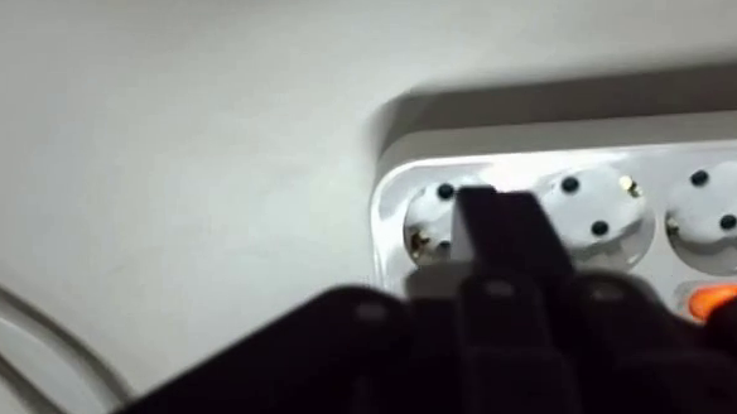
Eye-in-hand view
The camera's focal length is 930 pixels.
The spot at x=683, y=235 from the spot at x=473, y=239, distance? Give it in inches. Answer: 7.4
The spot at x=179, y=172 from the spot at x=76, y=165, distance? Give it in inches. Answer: 1.5
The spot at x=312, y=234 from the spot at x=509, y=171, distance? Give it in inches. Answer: 3.3
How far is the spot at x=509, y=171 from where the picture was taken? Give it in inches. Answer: 12.1
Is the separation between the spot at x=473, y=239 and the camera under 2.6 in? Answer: No.
